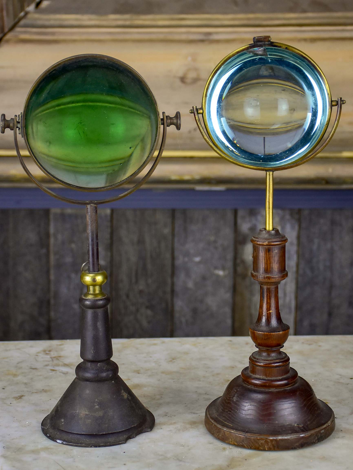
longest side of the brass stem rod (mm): 52
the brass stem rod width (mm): 6
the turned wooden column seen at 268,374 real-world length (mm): 195
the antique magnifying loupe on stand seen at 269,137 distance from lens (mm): 769
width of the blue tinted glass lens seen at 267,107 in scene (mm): 106
